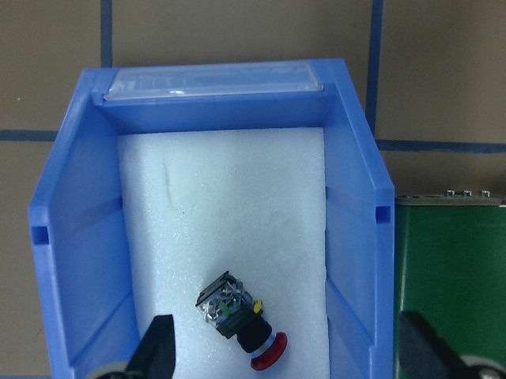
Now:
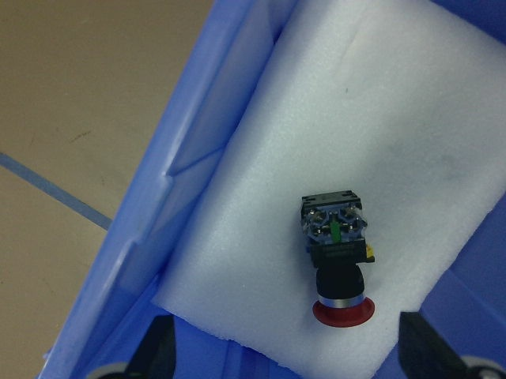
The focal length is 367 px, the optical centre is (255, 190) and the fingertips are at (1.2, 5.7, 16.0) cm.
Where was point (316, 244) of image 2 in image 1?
[219, 324]
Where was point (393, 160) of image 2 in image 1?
[242, 235]
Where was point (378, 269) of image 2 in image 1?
[281, 308]
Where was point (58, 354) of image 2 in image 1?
out of view
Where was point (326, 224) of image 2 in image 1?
[217, 308]
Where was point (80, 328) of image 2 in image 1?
out of view
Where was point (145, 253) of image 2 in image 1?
out of view
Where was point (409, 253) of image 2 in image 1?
[293, 285]
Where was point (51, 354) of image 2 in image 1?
out of view
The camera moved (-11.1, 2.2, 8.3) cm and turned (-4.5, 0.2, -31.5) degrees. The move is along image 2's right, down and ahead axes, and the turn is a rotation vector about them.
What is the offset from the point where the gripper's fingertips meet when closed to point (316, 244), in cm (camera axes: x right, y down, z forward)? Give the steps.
In image 1: (219, 324)
Lens distortion: small
Corrected for the turn = (219, 324) rotated by (4.5, -0.2, 31.5) degrees = (163, 256)
Disparity in x = 163 - 316 = -153 px
Pixels from centre = 163 - 255 = -92 px
Depth = (focal length × move right - pixels from centre × move ahead) / disparity = (367 × (-11.1) - (-92) × 8.3) / (-153) = (-4073.7 - (-763.6)) / (-153) = -3310.1 / (-153) = 21.6 cm
Right of the camera = (x - centre x) × depth / focal length = (316 - 255) × 21.6 / 367 = 3.6 cm
Down from the camera = (y - centre y) × depth / focal length = (244 - 190) × 21.6 / 367 = 3.2 cm
From the fingertips = (right, down, depth) - fingertips = (3.6, 3.2, 21.6) - (1.2, 5.7, 16.0) = (2.4, -2.5, 5.6) cm
If I closed now, would that point be between the fingertips? no
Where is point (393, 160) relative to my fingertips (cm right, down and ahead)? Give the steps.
In image 1: (242, 235)
Lens distortion: small
Corrected for the turn = (242, 235) rotated by (4.5, -0.2, 31.5) degrees = (227, 194)
Disparity in x = 227 - 393 = -166 px
Pixels from centre = 227 - 255 = -28 px
Depth = (focal length × move right - pixels from centre × move ahead) / disparity = (367 × (-11.1) - (-28) × 8.3) / (-166) = (-4073.7 - (-232.4)) / (-166) = -3841.3 / (-166) = 23.1 cm
Right of the camera = (x - centre x) × depth / focal length = (393 - 255) × 23.1 / 367 = 8.7 cm
Down from the camera = (y - centre y) × depth / focal length = (160 - 190) × 23.1 / 367 = -1.9 cm
From the fingertips = (right, down, depth) - fingertips = (8.7, -1.9, 23.1) - (1.2, 5.7, 16.0) = (7.5, -7.6, 7.1) cm
If I closed now, would that point be between the fingertips? no
